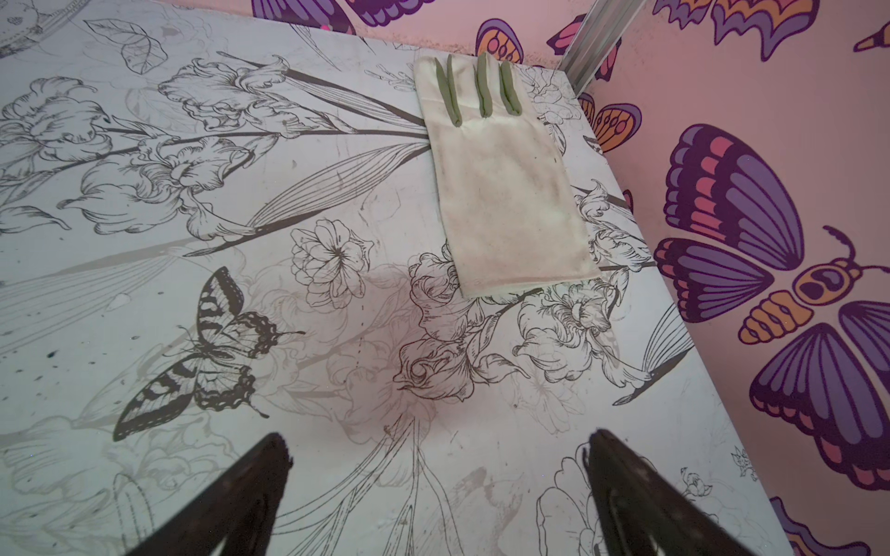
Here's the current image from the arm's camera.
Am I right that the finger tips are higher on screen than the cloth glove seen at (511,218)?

No.

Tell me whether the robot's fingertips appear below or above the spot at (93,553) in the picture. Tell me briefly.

In the picture, the robot's fingertips are above the spot at (93,553).

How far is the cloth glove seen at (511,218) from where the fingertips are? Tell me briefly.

Something like 209 mm.

